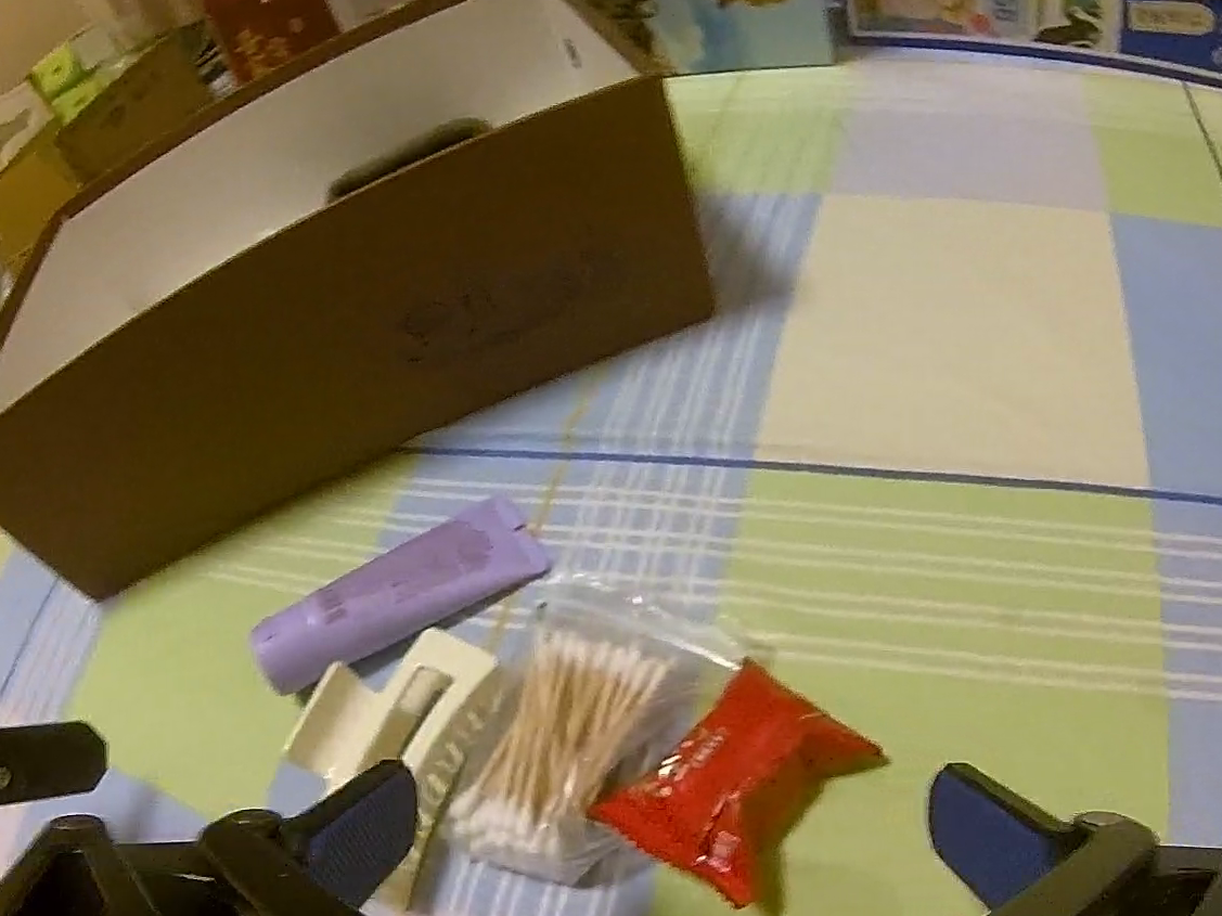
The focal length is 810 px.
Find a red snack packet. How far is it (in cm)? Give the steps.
Pixel: (749, 766)
Endpoints: (665, 861), (812, 705)
Size in the image = sqrt((812 - 665)**2 + (861 - 705)**2) = 214 px
Actual size ~ 5.9 cm
Distance = focal length * actual size / size in the image = 810 * 5.9 / 214 = 22.3 cm
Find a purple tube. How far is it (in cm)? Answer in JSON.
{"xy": [485, 552], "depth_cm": 29.0}
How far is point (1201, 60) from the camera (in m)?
0.365
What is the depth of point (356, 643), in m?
0.270
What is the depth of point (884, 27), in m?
0.439
